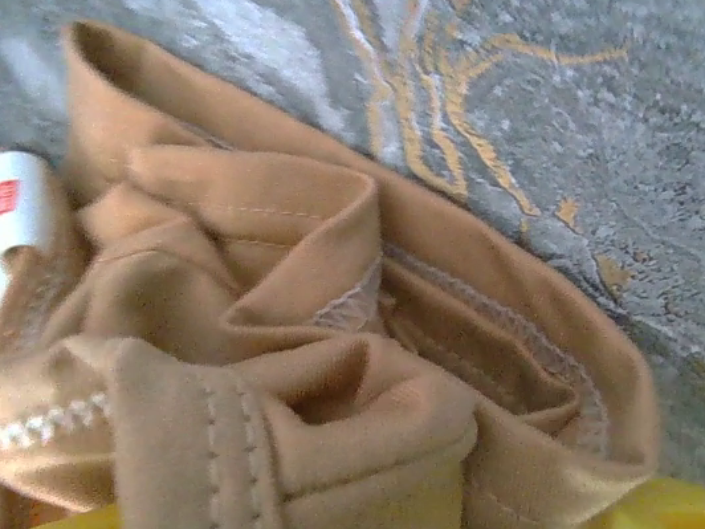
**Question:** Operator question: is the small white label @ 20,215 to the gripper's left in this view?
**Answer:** yep

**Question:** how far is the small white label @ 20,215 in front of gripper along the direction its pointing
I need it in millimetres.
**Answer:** 44 millimetres

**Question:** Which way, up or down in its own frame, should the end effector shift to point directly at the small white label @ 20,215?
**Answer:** up

